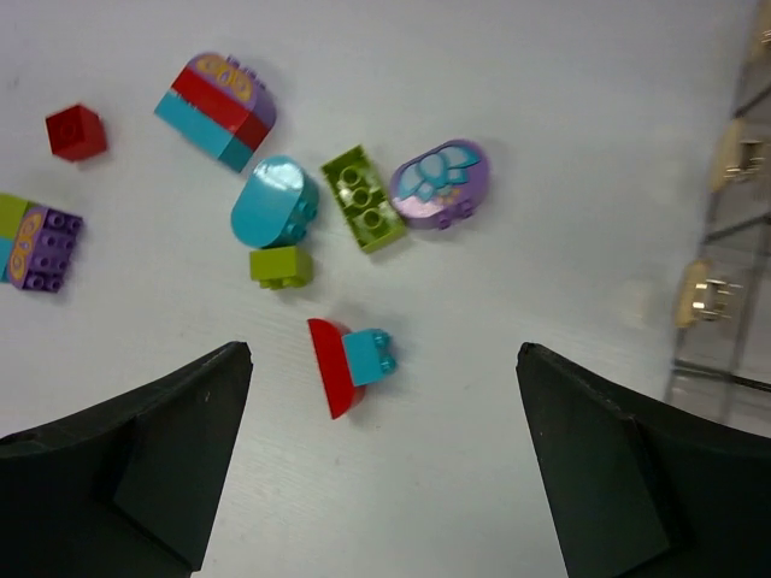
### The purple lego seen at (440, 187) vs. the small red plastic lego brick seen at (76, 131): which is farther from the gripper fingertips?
The small red plastic lego brick.

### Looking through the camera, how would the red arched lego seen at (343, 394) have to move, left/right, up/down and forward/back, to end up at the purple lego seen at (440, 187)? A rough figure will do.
58 mm to the right; 125 mm up; 1 mm back.

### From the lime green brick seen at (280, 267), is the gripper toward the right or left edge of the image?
Right.

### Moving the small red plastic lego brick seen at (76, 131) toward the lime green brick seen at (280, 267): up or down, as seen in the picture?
Down.

